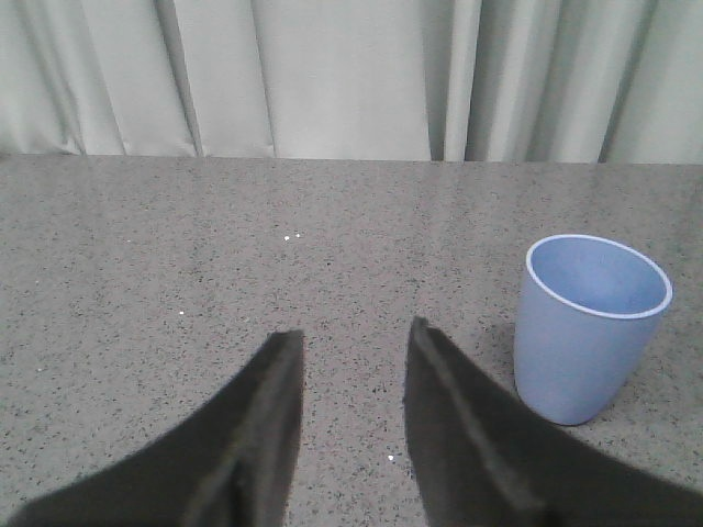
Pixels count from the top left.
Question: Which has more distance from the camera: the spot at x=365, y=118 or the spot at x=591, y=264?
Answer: spot at x=365, y=118

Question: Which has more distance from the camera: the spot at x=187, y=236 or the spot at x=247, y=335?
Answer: spot at x=187, y=236

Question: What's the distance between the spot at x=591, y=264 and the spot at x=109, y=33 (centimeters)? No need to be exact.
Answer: 53

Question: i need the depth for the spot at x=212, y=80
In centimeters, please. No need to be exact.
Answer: 61

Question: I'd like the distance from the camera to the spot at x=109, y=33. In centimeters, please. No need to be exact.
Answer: 58

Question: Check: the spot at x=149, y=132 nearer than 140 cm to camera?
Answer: yes

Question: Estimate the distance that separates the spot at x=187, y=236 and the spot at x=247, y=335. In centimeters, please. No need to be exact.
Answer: 16

